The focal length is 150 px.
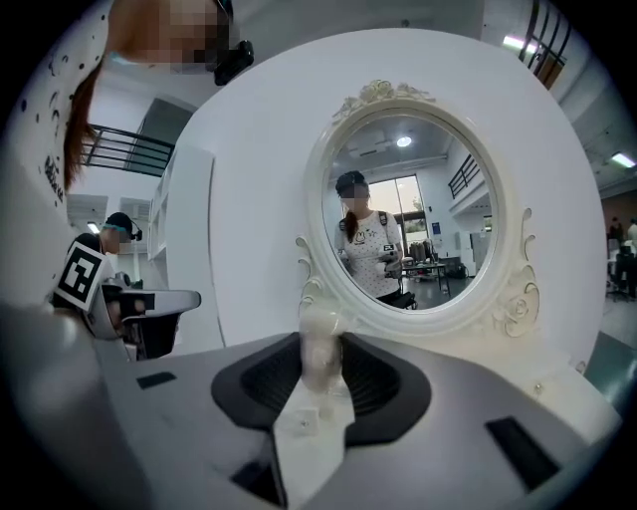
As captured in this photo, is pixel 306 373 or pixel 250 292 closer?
pixel 306 373

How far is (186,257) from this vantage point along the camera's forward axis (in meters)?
0.653

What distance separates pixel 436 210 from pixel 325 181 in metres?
0.299

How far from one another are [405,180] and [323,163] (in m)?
0.224

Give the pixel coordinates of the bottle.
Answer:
(319,324)

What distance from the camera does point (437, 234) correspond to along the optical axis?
1.003 feet

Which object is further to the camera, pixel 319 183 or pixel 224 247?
pixel 224 247

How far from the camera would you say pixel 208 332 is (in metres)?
0.708

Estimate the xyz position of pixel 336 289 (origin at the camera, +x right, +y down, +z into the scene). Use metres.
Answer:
(0.039, 0.076, 0.370)

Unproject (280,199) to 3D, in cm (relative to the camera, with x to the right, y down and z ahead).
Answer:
(-14.7, -21.2, 51.1)

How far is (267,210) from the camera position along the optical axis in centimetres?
54.4

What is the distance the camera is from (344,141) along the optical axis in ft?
1.225

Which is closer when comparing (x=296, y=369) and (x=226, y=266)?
(x=296, y=369)

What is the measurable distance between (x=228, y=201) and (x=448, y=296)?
0.951 metres

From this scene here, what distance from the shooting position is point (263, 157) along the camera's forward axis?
551 mm

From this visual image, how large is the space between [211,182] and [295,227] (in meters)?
0.790

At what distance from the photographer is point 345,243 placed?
1.283 ft

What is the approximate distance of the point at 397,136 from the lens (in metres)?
0.319
